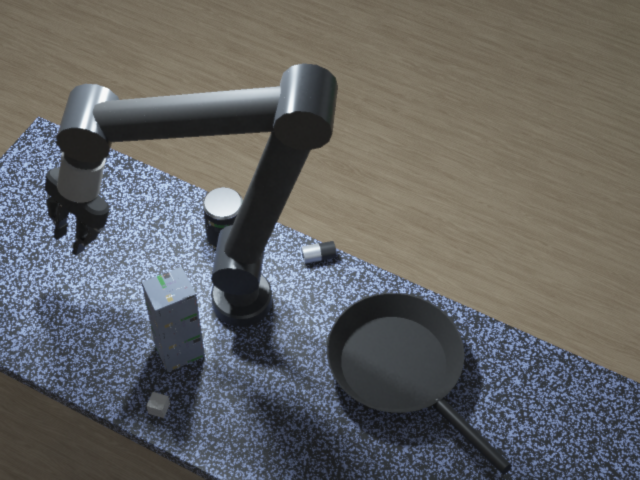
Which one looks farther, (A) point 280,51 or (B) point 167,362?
(A) point 280,51

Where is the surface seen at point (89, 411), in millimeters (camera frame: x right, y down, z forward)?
(-395, 294, 1907)

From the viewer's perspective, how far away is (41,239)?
2.113 metres

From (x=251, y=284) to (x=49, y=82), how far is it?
5.065ft

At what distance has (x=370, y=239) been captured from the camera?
9.482ft

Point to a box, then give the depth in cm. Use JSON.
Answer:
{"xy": [174, 318], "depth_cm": 182.9}

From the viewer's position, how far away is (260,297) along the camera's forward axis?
2.004 metres

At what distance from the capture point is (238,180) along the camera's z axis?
2.997 m

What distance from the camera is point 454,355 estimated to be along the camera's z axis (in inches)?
76.80

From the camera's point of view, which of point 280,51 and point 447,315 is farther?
point 280,51

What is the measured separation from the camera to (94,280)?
2061 millimetres

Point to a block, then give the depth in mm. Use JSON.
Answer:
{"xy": [158, 404], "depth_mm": 1884}

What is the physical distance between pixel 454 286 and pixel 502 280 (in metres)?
0.125

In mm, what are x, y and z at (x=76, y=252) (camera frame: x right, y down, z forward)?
(-420, 22, 1916)

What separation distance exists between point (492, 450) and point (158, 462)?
0.982m

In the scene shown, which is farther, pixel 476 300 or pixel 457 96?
pixel 457 96

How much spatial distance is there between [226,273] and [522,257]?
119.4cm

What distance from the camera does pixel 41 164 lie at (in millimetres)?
2219

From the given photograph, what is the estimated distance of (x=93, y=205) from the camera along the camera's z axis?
1829mm
